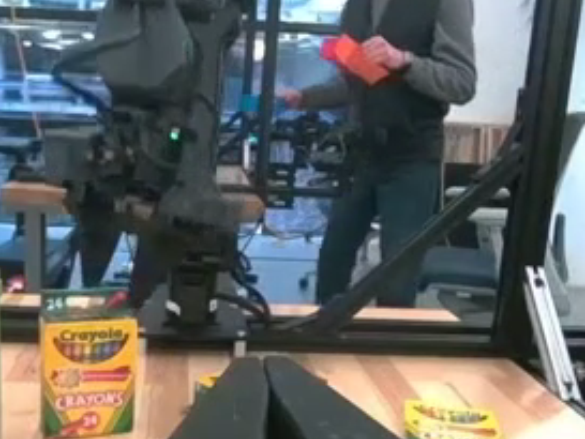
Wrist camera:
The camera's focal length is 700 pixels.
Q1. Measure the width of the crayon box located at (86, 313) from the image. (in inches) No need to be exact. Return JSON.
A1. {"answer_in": 3}

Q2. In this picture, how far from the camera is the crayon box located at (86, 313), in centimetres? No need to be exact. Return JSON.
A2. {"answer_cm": 55}

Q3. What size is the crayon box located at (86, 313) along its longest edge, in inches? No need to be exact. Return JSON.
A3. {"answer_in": 5}

